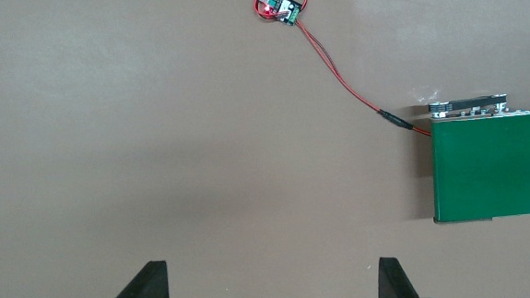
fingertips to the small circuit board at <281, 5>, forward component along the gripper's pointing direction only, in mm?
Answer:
389 millimetres
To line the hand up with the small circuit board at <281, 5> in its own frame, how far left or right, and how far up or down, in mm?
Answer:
15 millimetres left, then 217 millimetres up
